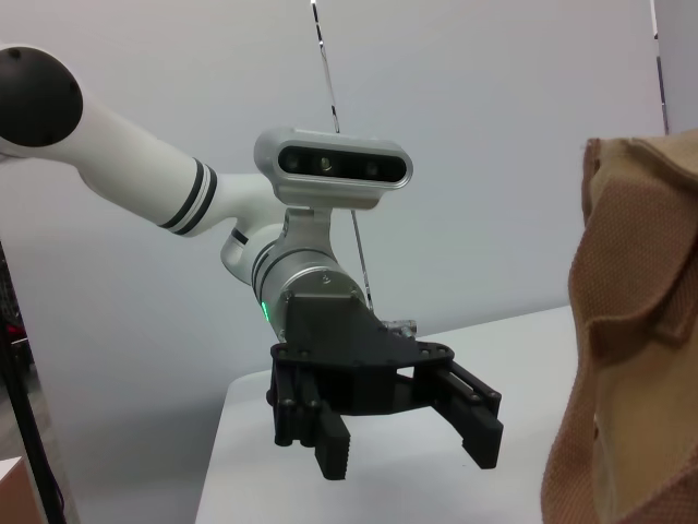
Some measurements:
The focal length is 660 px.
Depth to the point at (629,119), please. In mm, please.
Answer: roughly 828 millimeters
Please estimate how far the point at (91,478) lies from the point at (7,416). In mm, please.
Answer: roughly 2012 millimeters
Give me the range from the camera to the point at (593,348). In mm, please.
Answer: roughly 290 millimeters
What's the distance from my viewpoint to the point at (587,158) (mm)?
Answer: roughly 340 millimeters
